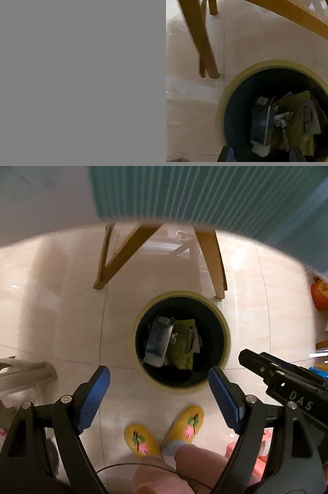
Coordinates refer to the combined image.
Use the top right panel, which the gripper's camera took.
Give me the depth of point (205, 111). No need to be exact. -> Roughly 61 cm
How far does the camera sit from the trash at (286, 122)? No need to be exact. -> Roughly 38 cm
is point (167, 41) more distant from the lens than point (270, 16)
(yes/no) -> Yes
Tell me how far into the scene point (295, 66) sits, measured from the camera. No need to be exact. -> Roughly 29 cm
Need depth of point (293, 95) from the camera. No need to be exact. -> Roughly 37 cm
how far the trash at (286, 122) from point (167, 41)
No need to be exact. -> Roughly 75 cm
